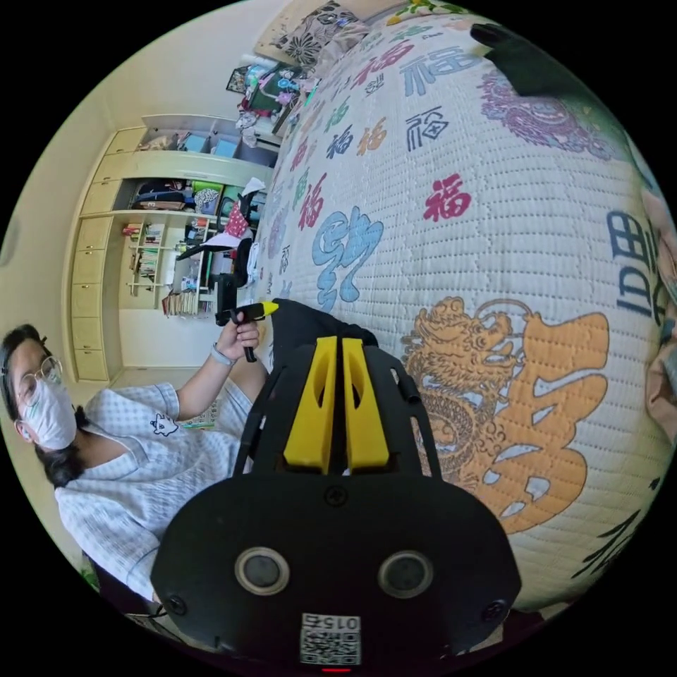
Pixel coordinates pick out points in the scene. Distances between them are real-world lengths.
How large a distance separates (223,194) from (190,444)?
296.5 centimetres

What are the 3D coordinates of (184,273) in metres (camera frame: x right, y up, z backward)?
(-2.241, 1.003, -2.237)

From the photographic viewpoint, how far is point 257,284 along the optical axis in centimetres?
77.1

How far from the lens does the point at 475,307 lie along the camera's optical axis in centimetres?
12.5

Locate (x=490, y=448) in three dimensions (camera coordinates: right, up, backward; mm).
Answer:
(113, -78, -109)

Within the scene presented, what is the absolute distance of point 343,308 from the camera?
260 millimetres

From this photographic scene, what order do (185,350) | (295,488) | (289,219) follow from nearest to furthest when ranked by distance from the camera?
(295,488) < (289,219) < (185,350)

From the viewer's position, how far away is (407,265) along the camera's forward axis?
0.178 m

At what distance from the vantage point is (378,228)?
0.207 meters

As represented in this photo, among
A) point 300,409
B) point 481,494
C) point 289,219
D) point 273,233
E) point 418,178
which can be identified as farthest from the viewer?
point 273,233

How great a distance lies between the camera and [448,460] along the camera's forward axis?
0.135 metres

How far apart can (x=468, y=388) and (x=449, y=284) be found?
0.083 m

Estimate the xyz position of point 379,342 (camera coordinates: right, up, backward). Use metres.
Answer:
(0.043, 0.001, -0.210)

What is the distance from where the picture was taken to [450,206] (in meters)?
0.132

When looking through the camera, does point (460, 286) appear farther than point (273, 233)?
No

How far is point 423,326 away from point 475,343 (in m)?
0.049

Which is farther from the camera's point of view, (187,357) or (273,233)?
(187,357)

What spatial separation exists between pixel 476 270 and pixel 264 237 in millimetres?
830

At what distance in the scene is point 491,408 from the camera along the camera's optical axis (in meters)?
0.113

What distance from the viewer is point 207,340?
9.255 ft

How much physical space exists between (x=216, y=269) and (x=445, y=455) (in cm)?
314.9

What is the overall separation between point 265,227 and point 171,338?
115.46 inches

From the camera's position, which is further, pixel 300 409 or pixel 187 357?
pixel 187 357
